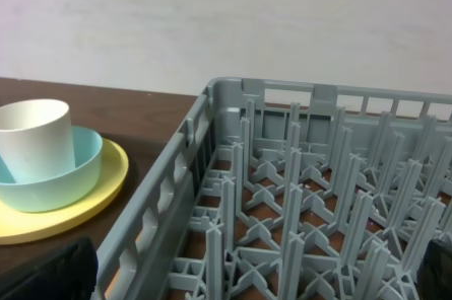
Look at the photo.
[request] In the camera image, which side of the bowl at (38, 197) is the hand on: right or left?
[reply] right
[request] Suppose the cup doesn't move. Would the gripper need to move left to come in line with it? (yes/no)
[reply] yes
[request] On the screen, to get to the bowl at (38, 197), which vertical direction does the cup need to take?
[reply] down
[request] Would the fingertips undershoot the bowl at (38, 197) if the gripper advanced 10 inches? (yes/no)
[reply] no
